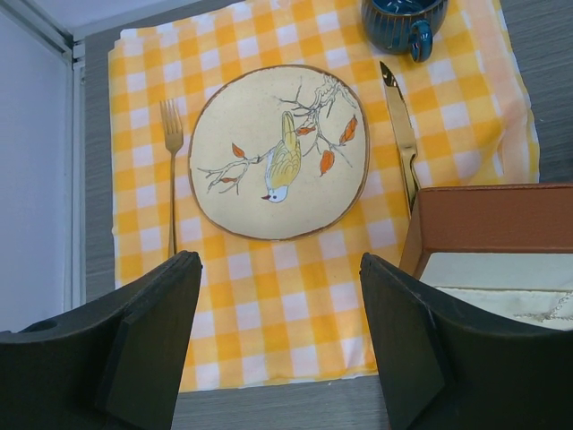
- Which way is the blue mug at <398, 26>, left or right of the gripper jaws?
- Right
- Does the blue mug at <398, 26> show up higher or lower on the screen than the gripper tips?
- Higher
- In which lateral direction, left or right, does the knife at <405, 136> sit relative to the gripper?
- Right
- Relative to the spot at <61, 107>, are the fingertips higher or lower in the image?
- Lower
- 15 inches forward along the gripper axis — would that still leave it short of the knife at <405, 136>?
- Nope
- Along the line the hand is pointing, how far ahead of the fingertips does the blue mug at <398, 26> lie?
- About 11 inches
